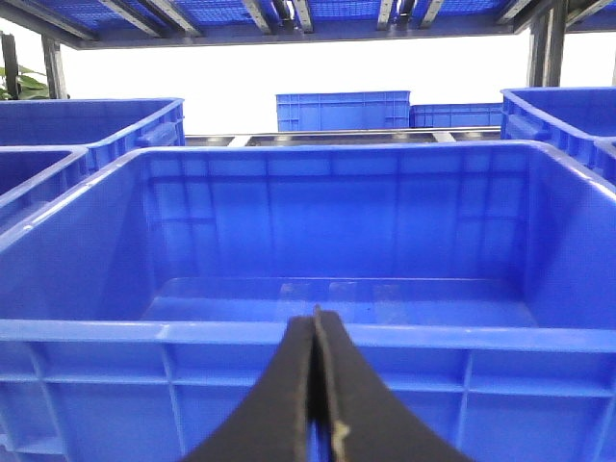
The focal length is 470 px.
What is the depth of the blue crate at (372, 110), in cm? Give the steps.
Actual span ~ 42.2 cm
Edges: (277, 112), (408, 109)
Apparent span = sqrt((408 - 277)**2 + (112 - 109)**2) = 131 px
Depth = focal length * actual span / apparent span = 470 * 42.2 / 131 = 151.4 cm
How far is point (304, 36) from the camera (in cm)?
210.0
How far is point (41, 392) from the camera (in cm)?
23.7
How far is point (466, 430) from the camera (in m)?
0.228
